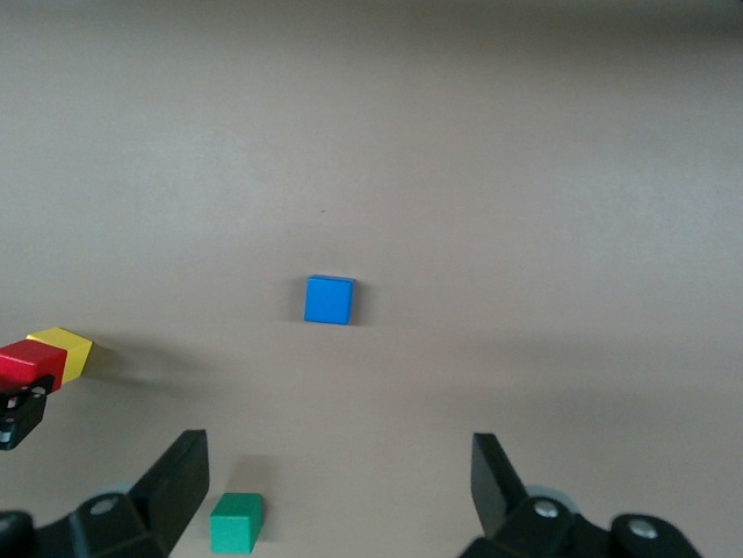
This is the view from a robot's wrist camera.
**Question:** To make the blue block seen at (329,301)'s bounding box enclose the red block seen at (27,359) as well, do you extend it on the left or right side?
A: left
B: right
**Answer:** A

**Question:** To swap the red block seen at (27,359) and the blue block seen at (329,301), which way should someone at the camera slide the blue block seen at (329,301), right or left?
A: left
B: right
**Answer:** A

